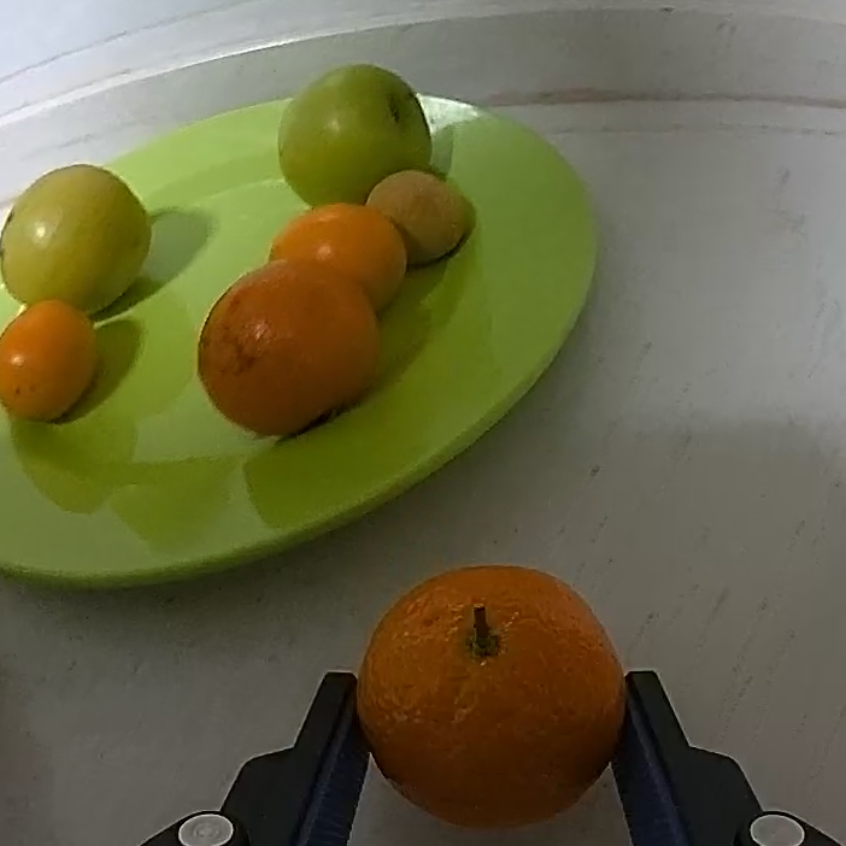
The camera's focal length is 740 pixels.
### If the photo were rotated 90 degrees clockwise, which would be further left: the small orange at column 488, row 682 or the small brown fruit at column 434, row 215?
the small orange

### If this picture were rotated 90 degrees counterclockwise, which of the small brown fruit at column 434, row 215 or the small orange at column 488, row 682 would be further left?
the small brown fruit

